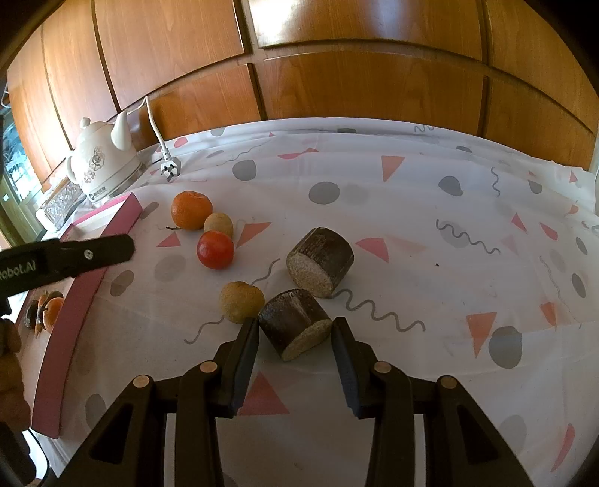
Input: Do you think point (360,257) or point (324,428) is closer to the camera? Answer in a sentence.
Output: Of the two, point (360,257) and point (324,428), the one nearest the camera is point (324,428).
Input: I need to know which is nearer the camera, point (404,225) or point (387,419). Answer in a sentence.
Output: Between point (387,419) and point (404,225), the nearer to the camera turns out to be point (387,419).
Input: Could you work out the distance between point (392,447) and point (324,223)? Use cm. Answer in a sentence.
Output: A string stretched from point (392,447) to point (324,223) would measure 16.7 cm.
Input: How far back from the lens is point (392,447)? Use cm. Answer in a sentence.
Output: From the viewpoint of this photo, point (392,447) is 4.1 cm away.
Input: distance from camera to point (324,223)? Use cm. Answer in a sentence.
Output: The distance between the lens and point (324,223) is 18.8 cm.
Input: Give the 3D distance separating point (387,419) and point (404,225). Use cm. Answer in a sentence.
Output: Taking depth into account, point (387,419) and point (404,225) are 15.6 cm apart.
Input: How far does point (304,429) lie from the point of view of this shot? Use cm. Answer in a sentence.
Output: Measured from the camera, point (304,429) is 9.0 cm away.
